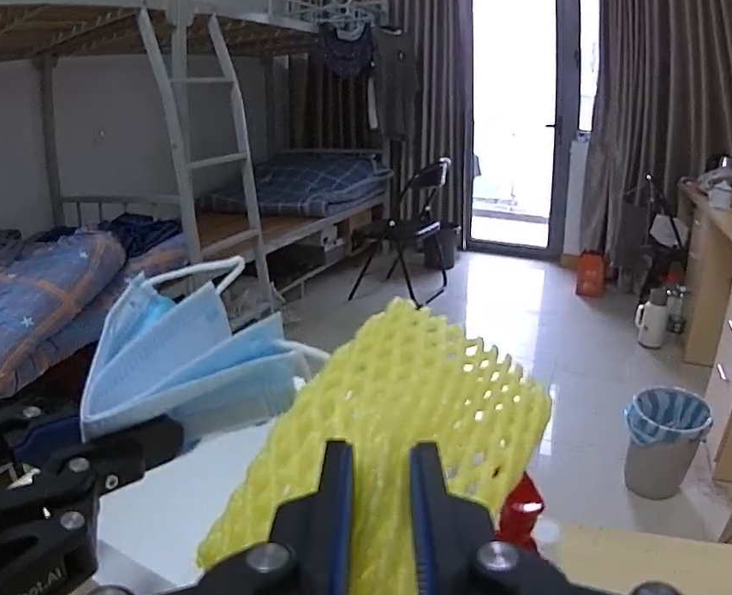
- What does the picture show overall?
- Black gripper fingers are at a yellow foam mesh sleeve over a table, with blue face masks to the left and a room with bunk beds, a chair and curtains behind.
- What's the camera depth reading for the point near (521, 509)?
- Roughly 156 millimetres
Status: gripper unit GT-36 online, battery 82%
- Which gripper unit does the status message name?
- GT-36
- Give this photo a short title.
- Robot gripper in a dorm room
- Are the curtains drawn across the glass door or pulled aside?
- The curtains are pulled aside, leaving the door uncovered.
